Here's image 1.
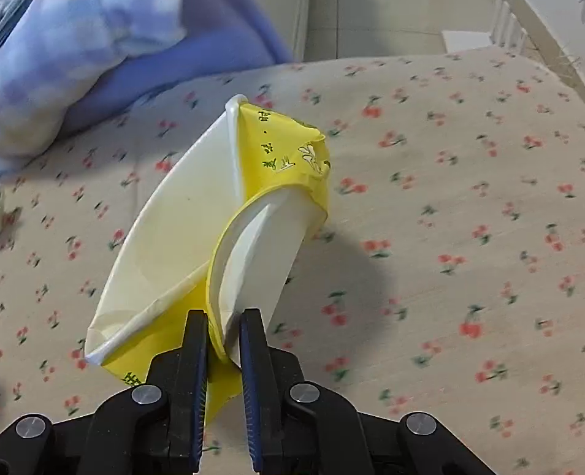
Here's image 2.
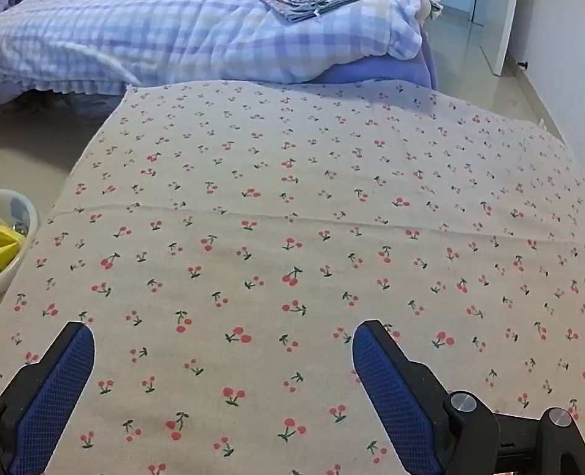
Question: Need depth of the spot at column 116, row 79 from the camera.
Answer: About 0.667 meters from the camera.

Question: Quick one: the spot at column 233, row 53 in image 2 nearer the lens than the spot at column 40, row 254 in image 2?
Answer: Nope.

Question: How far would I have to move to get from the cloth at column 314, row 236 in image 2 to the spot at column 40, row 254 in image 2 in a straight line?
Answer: Somewhere around 0.254 meters.

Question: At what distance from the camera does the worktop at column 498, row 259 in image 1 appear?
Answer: The worktop at column 498, row 259 in image 1 sits about 0.197 meters away.

